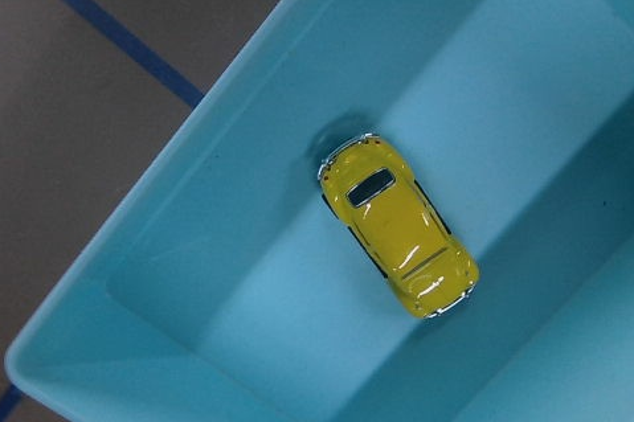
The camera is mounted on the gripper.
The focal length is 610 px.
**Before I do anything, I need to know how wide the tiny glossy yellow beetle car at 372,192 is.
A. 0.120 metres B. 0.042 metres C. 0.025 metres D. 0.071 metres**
B.

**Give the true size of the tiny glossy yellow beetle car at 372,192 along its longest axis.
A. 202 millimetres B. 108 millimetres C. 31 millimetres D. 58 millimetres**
B.

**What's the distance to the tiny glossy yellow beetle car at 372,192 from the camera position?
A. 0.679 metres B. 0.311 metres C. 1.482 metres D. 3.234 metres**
B.

